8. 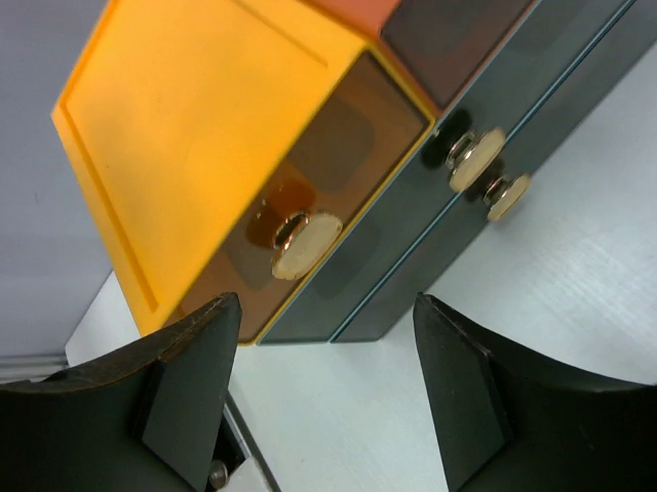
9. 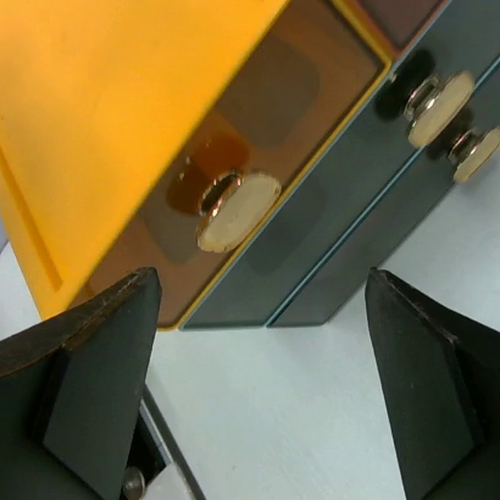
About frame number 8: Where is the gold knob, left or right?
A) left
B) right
B
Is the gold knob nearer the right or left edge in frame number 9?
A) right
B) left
A
